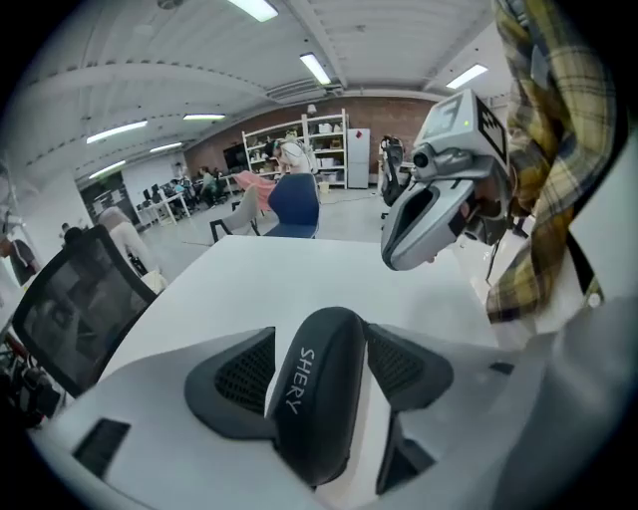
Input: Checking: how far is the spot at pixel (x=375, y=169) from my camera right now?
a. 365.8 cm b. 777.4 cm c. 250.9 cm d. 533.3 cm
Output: a.
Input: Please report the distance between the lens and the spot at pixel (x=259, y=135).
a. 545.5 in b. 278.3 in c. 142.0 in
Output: c.
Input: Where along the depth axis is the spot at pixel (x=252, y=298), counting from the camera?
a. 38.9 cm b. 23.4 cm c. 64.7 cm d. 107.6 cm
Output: b.
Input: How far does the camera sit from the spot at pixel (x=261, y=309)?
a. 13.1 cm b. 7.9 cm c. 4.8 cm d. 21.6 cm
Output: d.
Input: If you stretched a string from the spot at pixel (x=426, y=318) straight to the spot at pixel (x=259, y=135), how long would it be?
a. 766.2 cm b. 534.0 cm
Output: b.
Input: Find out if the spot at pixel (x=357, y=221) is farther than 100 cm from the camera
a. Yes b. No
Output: a.
